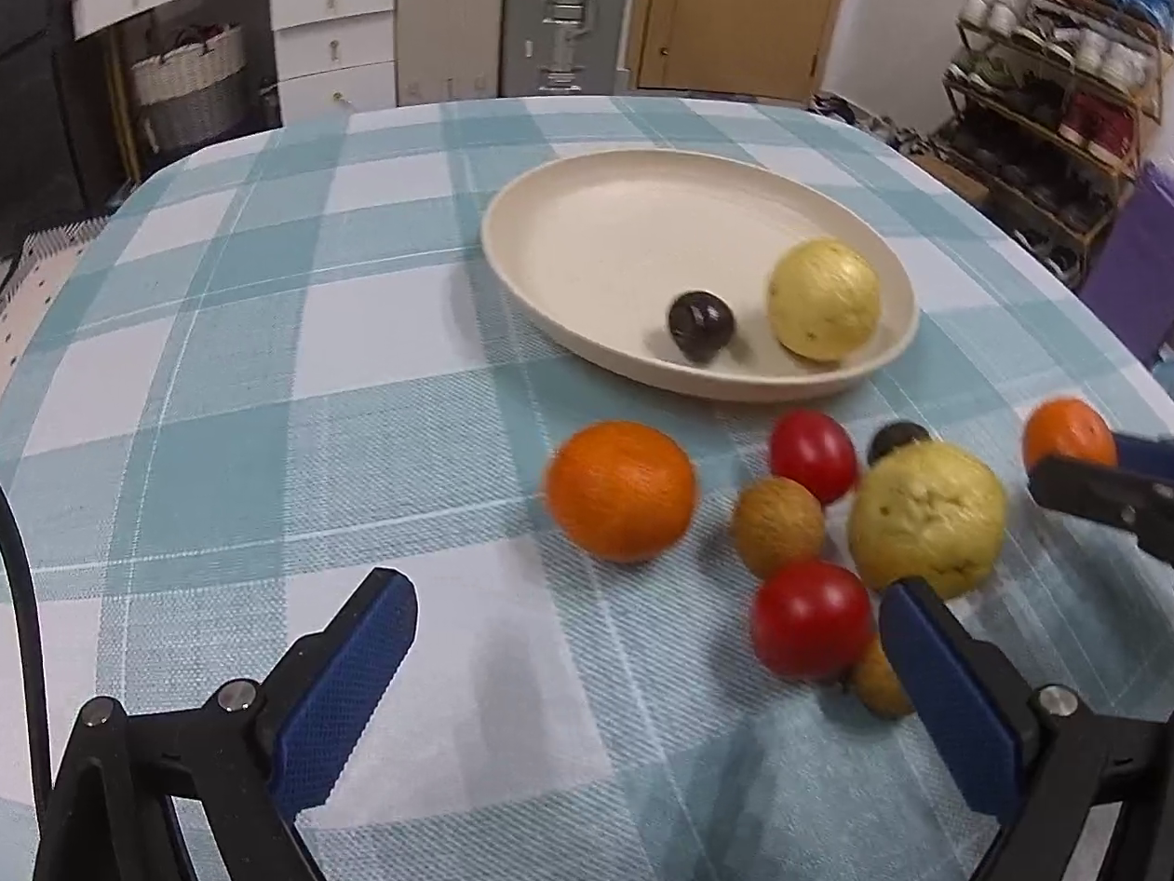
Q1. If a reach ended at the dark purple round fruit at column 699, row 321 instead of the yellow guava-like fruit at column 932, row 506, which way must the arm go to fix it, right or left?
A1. right

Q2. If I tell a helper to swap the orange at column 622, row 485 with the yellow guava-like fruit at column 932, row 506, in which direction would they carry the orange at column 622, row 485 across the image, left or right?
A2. right

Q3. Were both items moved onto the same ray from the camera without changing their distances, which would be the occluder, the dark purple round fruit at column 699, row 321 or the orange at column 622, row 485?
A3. the orange

